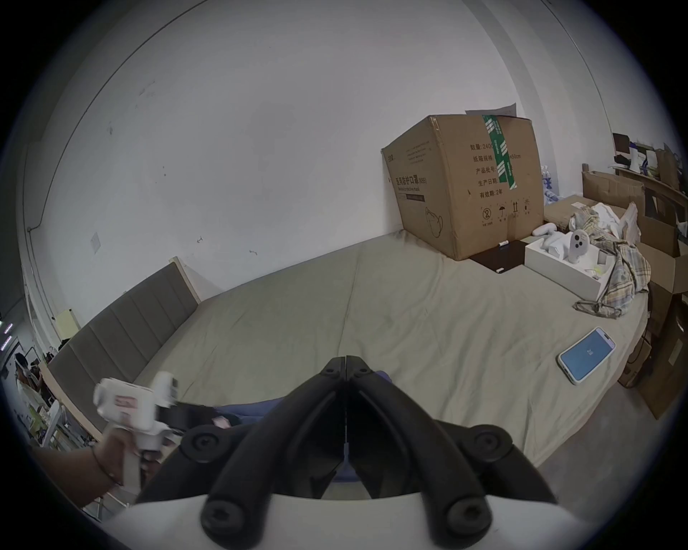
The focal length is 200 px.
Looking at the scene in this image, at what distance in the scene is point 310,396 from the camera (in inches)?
2.84

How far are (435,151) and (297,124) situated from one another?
81.7cm

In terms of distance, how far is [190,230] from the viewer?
108.0 cm

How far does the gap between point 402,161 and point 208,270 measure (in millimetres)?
1344

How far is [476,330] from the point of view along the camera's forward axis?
1.187 feet

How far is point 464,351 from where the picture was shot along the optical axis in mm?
330

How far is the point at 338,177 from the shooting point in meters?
1.07

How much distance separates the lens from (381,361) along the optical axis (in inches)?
15.12

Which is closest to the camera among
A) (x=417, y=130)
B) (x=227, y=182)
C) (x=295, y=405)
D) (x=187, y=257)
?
(x=295, y=405)

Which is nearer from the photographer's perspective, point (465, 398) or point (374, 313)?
point (465, 398)

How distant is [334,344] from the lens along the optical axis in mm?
474

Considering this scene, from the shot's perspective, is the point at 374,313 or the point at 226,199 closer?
the point at 374,313

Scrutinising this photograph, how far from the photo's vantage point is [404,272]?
2.273 feet

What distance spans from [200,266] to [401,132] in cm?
154.8

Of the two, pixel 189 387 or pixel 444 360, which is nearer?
pixel 444 360

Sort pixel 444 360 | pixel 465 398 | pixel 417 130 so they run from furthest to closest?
pixel 417 130, pixel 444 360, pixel 465 398

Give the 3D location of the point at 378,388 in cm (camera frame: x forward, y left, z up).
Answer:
(7.7, -1.5, -4.8)

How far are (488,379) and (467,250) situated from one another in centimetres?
49.8

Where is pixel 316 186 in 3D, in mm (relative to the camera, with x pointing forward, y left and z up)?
(1075, 152, 504)

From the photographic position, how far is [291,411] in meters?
0.06

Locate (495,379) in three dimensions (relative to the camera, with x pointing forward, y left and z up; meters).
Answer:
(0.252, -0.257, -0.176)

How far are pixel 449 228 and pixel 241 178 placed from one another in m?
1.11

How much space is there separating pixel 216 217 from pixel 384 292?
3.624 feet
